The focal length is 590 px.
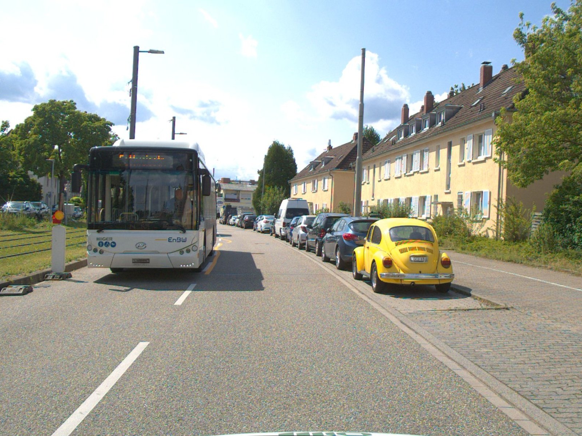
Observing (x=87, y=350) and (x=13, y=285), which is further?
(x=13, y=285)

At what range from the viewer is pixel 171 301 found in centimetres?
1054

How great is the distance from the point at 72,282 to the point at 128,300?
3.36 meters

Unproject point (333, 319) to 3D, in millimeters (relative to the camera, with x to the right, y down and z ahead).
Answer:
(655, 1483, 8984)

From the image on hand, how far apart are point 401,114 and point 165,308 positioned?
4591cm

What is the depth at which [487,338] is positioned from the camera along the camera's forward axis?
296 inches

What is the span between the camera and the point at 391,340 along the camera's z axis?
7.39 meters

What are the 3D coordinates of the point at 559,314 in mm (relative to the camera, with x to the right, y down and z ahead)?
(4167, 1430, 9104)

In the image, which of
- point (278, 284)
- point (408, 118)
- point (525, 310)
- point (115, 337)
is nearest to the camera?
point (115, 337)

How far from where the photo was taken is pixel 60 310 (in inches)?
374

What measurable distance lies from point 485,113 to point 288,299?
22.6m

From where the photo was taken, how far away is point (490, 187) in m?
28.9

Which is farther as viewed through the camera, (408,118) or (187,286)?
(408,118)

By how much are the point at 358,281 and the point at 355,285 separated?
739 millimetres

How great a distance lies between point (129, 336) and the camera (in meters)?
7.49

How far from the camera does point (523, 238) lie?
77.4ft

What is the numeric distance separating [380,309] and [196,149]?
7.87 m

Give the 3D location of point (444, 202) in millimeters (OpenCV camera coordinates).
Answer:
(8656, -822, 33141)

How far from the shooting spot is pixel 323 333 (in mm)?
7835

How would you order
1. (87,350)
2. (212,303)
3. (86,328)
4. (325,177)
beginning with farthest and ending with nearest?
(325,177), (212,303), (86,328), (87,350)

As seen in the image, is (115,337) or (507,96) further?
(507,96)

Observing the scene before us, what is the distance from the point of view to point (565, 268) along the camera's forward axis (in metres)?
17.0

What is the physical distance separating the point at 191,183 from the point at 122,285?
2787 mm
